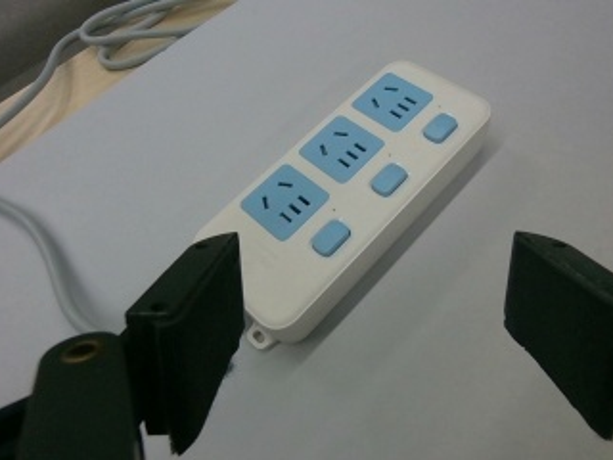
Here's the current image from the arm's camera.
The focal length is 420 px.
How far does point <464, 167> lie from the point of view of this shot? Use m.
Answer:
Maybe 0.229 m.
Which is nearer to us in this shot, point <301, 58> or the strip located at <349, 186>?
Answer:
Looks like the strip located at <349, 186>.
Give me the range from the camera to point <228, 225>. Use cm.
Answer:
21.2 cm.
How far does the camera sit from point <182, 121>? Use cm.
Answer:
Its depth is about 29.8 cm.
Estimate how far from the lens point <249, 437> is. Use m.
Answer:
0.189 m.
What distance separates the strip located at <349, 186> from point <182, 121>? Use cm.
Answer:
They're about 15.0 cm apart.
